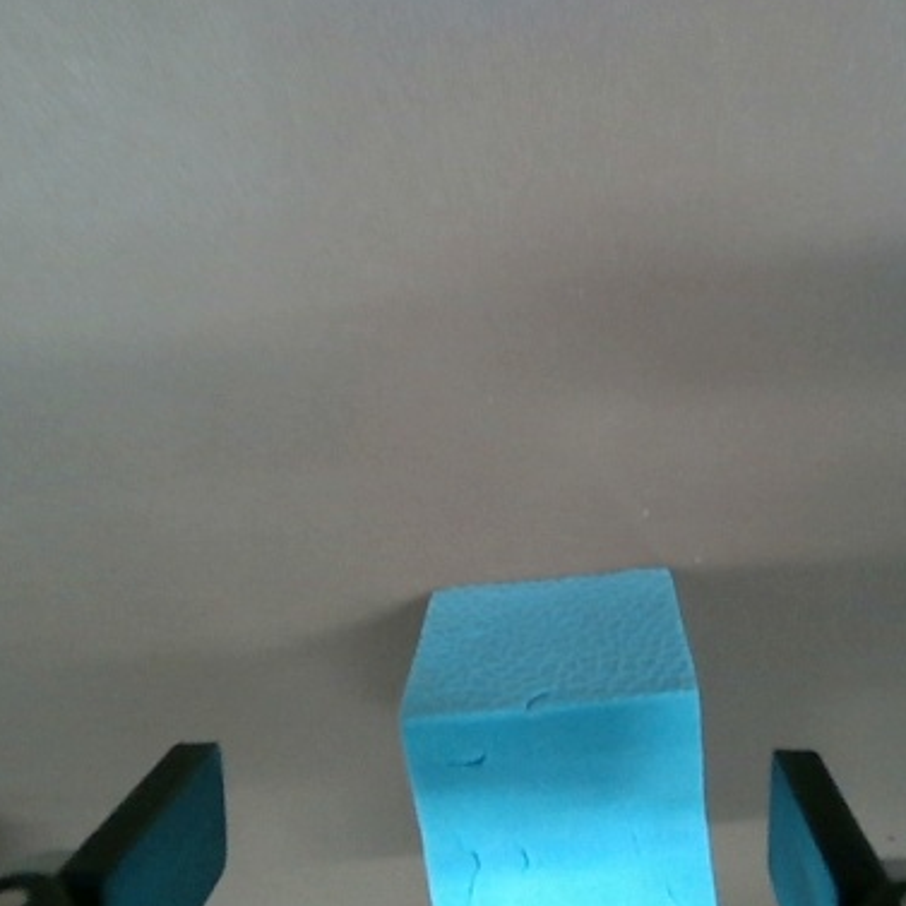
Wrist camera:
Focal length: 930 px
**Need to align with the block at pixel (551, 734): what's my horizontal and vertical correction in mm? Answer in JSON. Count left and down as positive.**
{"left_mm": -8, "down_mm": 0}

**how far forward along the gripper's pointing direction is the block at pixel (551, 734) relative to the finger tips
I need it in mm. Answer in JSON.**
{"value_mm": 14}

